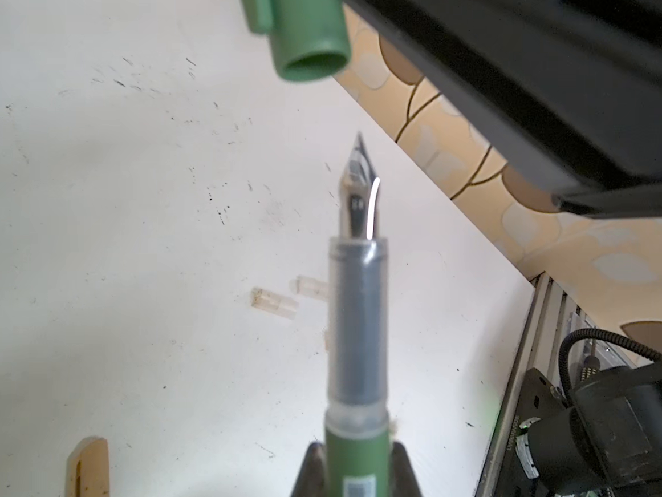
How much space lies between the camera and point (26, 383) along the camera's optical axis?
0.748ft

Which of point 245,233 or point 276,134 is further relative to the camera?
point 276,134

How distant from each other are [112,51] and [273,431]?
1.262 ft

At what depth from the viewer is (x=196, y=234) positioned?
333mm

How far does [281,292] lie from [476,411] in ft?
0.73

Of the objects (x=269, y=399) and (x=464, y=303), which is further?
(x=464, y=303)

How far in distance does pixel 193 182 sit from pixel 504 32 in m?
0.35

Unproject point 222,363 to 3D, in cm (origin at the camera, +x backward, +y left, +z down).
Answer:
(-28.3, 7.8, 7.8)

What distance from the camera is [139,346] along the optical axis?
265mm

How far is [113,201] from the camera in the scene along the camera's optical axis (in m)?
0.32

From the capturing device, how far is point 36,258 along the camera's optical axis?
0.27 metres

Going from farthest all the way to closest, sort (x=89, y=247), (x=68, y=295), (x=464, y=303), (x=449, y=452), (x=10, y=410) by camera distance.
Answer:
(x=464, y=303) > (x=449, y=452) > (x=89, y=247) > (x=68, y=295) > (x=10, y=410)

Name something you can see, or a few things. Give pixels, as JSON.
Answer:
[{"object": "green pen", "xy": [356, 332]}]

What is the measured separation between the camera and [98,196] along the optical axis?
313 mm

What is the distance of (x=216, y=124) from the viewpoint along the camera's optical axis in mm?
420

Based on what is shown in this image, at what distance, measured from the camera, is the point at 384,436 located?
2.52 inches

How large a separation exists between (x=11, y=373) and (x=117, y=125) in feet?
0.70

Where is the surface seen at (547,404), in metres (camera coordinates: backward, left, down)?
(-0.408, -0.242, 0.162)
